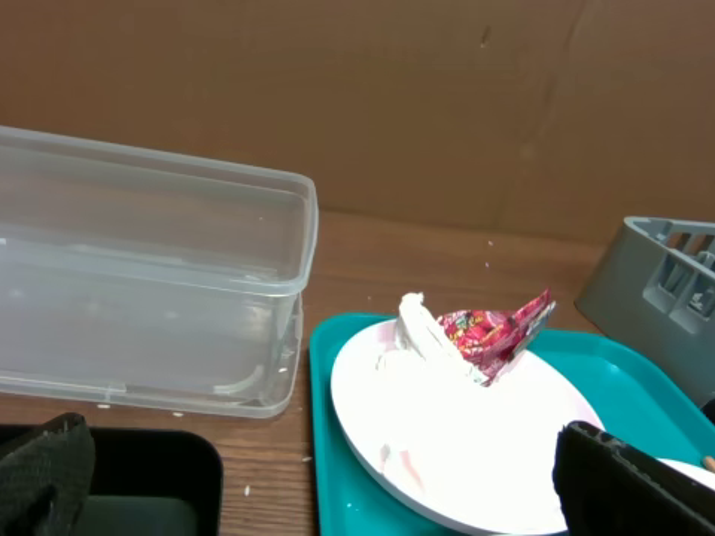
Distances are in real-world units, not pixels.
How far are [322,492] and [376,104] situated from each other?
0.436m

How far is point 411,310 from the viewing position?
340 millimetres

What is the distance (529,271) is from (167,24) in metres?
0.483

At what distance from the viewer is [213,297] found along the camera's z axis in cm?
25.5

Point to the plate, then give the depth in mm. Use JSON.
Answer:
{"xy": [474, 432], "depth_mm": 331}

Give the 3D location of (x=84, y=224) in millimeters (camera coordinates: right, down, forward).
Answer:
(-241, -39, 411)

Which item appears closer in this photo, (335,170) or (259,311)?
(259,311)

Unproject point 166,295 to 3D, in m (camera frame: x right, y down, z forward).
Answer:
(-0.103, 0.015, 0.254)

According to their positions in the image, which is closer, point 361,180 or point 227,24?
point 227,24

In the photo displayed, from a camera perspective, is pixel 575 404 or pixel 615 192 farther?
pixel 615 192

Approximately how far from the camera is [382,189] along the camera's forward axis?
620 mm

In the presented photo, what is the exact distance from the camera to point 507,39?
0.546 m

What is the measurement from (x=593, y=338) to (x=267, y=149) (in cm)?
39.9

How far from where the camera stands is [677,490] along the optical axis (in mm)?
69

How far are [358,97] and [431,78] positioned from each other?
8.5 cm

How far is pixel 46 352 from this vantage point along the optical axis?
11.10 inches

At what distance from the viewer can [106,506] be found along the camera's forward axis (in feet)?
0.769

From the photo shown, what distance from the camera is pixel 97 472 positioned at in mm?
235
